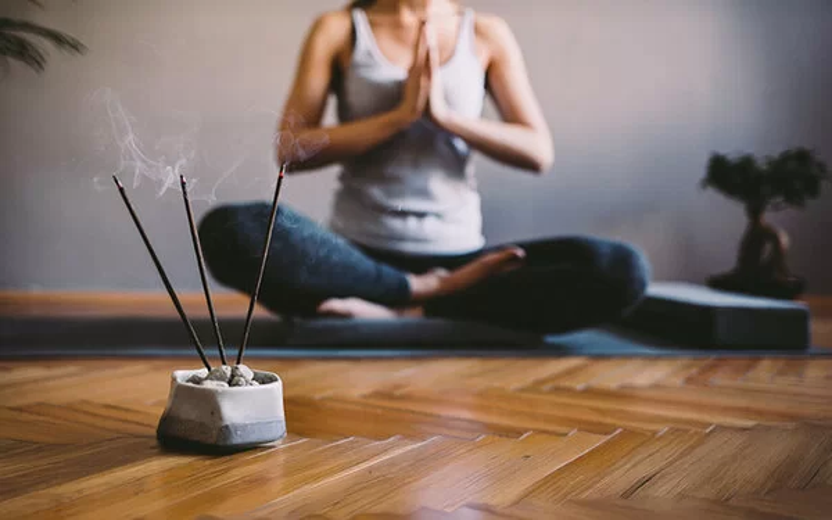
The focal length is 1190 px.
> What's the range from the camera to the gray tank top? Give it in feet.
6 feet.
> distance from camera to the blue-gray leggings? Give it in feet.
About 6 feet.
